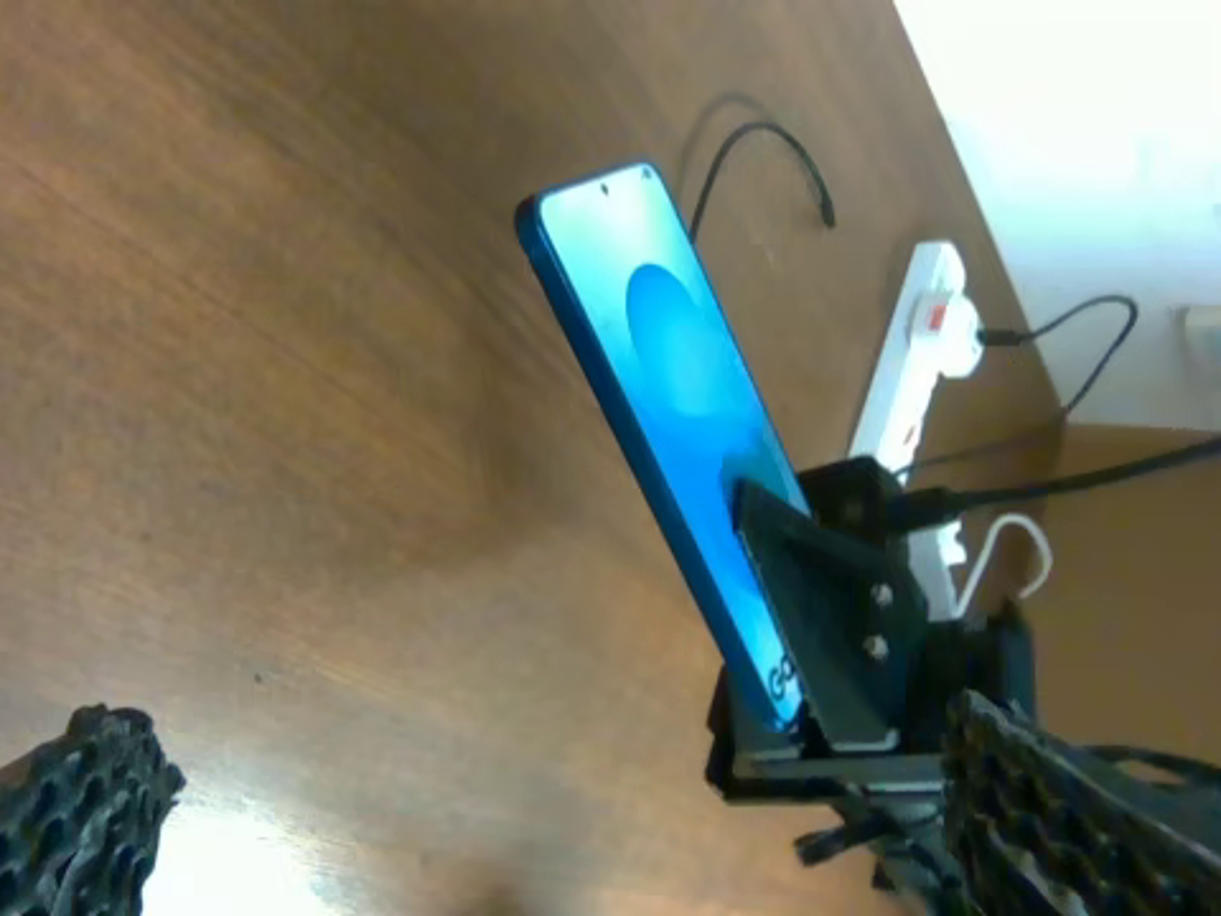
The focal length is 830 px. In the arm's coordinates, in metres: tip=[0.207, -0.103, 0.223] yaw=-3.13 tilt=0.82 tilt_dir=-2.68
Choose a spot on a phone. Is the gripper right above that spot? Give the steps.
Phone: at (601, 227)
Spot straight below the gripper: (46, 488)
Offset right in the picture ≈ 0.098 m
Offset up in the picture ≈ 0.078 m
Picture right, in the arm's axes = (cos(yaw), sin(yaw)) = (cos(-3.13), sin(-3.13)) = (-1.000, -0.012)
Picture up, in the arm's axes = (-sin(yaw), cos(yaw)) = (0.012, -1.000)
Move = offset right × picture right + offset up × picture up = 0.098 × (-1.000, -0.012) + 0.078 × (0.012, -1.000) = (-0.097, -0.079) m
Target = tip + move = (0.207, -0.103) + (-0.097, -0.079) = (0.110, -0.182) m
Distance to move = √((-0.097)² + (-0.079)²) = 0.125 m
Lined up (within 0.02 m)? 0.125 ≥ 0.02, so no
